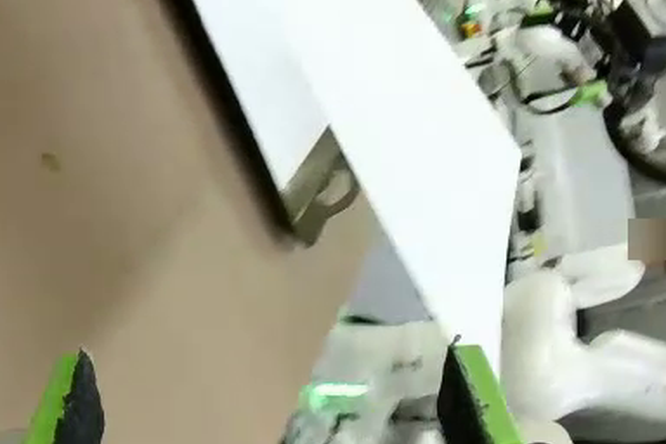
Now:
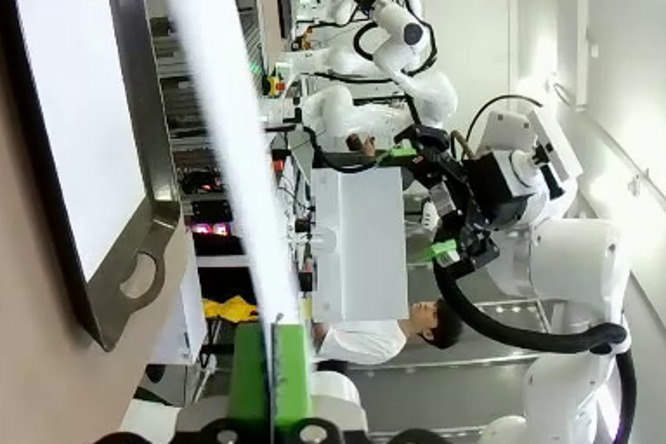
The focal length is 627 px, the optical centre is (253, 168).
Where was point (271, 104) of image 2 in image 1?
[470, 45]
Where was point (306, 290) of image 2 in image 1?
[535, 226]
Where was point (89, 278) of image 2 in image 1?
[282, 187]
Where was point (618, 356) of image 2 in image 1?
out of view
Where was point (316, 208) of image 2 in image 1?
[534, 144]
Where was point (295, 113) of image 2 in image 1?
[491, 44]
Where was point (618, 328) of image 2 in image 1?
out of view
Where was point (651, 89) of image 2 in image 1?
out of view
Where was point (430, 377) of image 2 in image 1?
out of view
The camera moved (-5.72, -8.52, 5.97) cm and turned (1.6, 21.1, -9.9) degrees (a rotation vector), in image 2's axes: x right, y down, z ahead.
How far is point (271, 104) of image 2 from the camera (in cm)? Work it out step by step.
Same point in image 1: (470, 45)
Lens distortion: too large to triangulate
Estimated depth: about 232.4 cm
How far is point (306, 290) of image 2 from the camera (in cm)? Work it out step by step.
Same point in image 1: (535, 226)
Lens distortion: too large to triangulate
Estimated depth: about 255.4 cm
